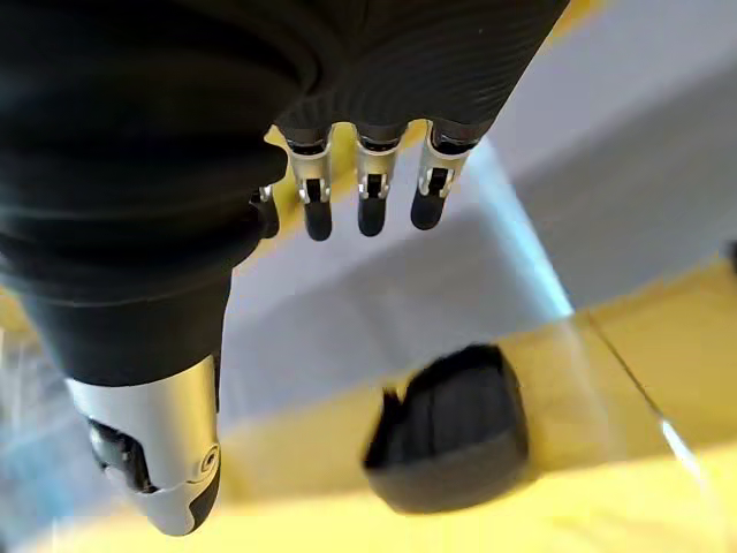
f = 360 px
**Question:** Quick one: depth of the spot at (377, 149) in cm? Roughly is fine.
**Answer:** About 15 cm

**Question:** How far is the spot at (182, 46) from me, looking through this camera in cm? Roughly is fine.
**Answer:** About 4 cm

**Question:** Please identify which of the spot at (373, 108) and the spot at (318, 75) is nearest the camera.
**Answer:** The spot at (318, 75)

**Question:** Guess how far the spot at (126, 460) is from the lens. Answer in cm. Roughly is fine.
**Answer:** About 7 cm

